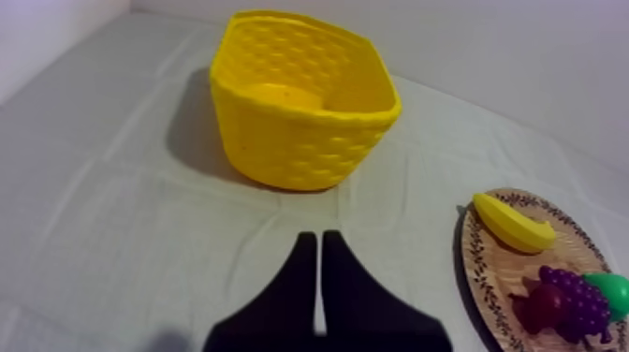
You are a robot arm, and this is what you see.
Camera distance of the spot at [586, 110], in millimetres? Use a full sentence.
From the lens, the spot at [586, 110] is about 671 millimetres away.

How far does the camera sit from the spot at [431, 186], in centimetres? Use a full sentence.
Along the camera's viewing axis, the spot at [431, 186] is 46.8 centimetres out.

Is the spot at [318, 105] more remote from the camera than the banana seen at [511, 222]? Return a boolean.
True

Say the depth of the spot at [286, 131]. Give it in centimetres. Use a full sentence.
Relative to the camera, the spot at [286, 131] sits at a depth of 31.4 centimetres.

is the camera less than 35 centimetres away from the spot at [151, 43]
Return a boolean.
False

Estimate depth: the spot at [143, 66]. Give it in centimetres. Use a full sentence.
The estimated depth of the spot at [143, 66] from the camera is 50.6 centimetres.

